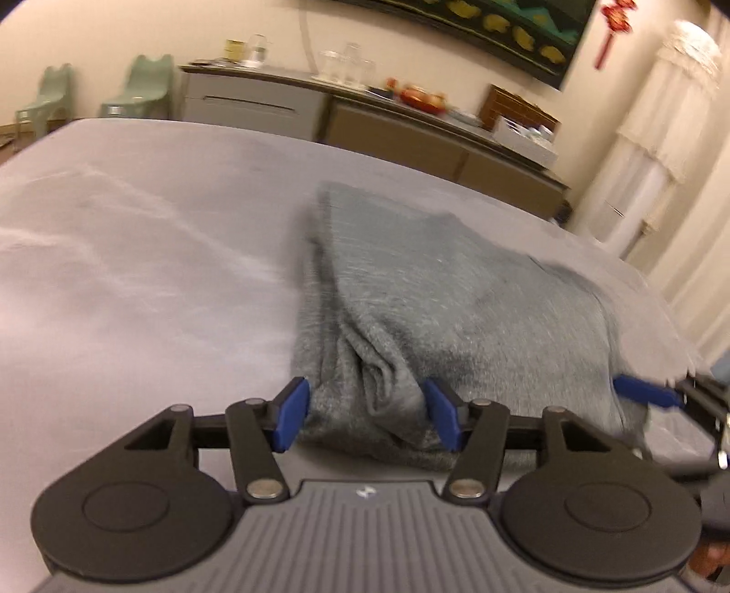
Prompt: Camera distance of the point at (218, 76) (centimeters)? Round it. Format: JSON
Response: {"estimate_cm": 100}

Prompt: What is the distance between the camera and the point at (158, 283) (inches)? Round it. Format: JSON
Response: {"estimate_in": 8}

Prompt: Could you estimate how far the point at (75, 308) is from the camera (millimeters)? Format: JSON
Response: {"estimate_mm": 153}

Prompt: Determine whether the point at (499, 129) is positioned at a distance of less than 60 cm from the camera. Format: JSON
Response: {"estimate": false}

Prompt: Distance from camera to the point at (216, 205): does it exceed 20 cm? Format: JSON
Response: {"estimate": true}

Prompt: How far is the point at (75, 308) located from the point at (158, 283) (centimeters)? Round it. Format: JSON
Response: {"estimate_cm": 6}

